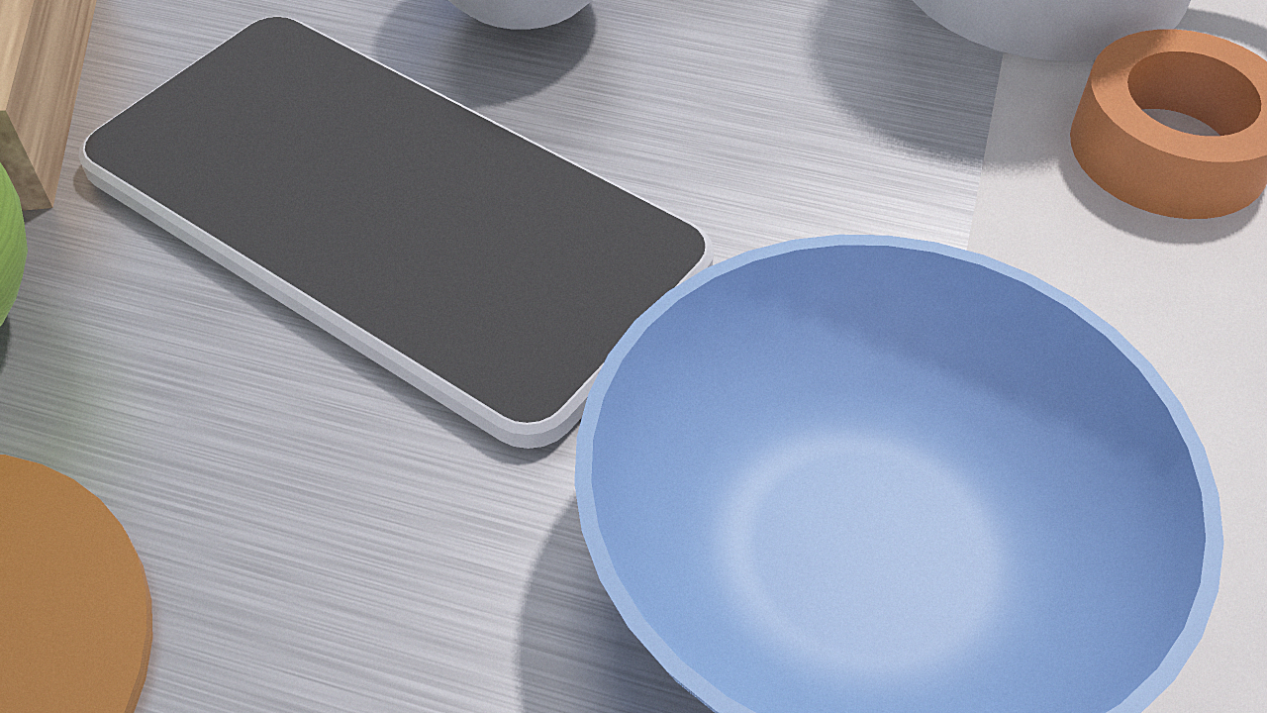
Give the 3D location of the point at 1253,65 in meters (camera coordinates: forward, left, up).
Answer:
(0.326, -0.156, 0.073)

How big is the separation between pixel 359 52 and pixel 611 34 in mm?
70

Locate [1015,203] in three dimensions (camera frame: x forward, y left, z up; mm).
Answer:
(322, -95, 38)

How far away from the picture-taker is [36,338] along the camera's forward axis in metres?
0.29

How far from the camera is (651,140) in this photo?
334mm

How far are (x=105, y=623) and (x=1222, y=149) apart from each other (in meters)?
0.27

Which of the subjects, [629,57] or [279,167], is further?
[629,57]

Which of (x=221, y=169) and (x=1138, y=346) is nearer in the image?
(x=1138, y=346)

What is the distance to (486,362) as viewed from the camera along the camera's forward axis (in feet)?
0.91

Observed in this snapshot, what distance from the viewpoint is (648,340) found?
9.95 inches

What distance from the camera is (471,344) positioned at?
11.08 inches

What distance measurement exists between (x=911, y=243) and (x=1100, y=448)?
0.06 m

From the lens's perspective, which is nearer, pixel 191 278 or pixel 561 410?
pixel 561 410

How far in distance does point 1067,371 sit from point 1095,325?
0.45 inches

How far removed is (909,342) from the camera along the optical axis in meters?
0.27

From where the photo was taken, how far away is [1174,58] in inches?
13.04

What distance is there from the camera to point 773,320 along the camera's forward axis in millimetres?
270

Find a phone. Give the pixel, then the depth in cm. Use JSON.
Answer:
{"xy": [399, 222], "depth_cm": 30.4}
